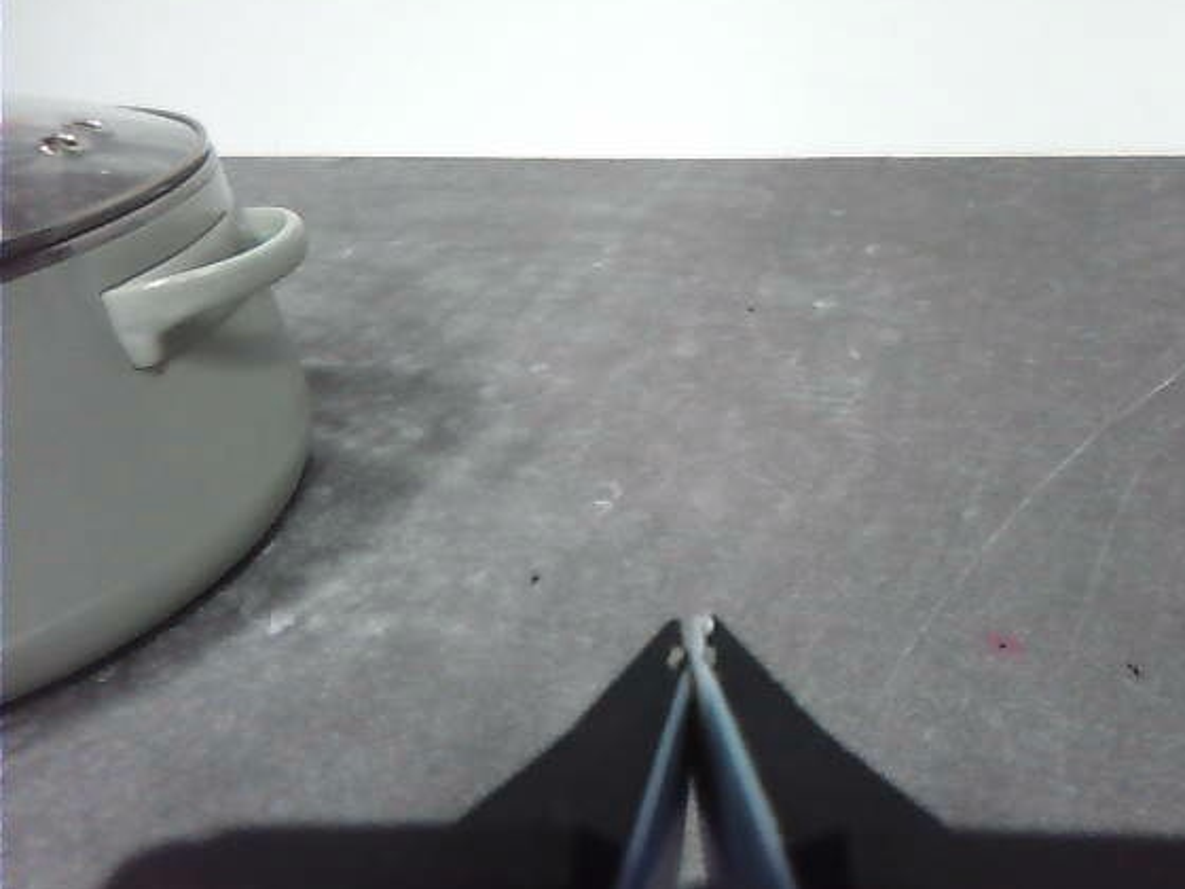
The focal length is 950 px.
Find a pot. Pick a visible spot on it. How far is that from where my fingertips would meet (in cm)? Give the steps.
Where the fingertips would meet: at (693, 642), depth ≈ 13.4 cm
Pot: at (117, 398), depth ≈ 27.5 cm
Forward = object depth - fingertip depth = 27.5 - 13.4 = 14.1 cm
Right of the fingertips ≈ -16.5 cm
Down from the fingertips ≈ -4.3 cm
Distance = sqrt(forward^2 + right^2 + down^2) = sqrt(14.1^2 + (-16.5)^2 + (-4.3)^2) = 22.1 cm
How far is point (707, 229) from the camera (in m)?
0.627
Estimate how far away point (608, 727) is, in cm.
9.6
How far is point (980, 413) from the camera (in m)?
0.408
